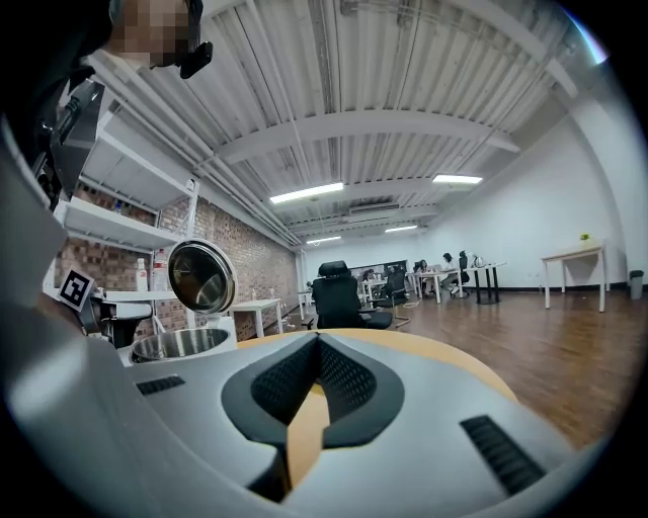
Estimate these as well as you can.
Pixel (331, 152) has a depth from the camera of 2.12 m.
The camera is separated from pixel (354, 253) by 4.89 m.
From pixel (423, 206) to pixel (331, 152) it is 3.67 m.
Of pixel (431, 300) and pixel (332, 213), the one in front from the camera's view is pixel (431, 300).
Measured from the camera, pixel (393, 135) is 1.79 m away.
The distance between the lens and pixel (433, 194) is 3.54 m.
